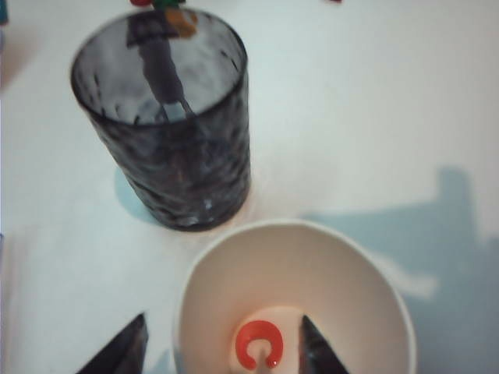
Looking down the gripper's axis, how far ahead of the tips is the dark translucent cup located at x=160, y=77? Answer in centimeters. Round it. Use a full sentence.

The axial distance from the jaws to the dark translucent cup is 15 centimeters.

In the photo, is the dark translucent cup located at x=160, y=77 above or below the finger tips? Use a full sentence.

In the photo, the dark translucent cup located at x=160, y=77 is above the finger tips.

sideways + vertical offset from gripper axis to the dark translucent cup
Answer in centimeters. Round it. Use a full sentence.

The alignment correction needed for the dark translucent cup in the gripper's own frame is 5 centimeters left and 4 centimeters up.

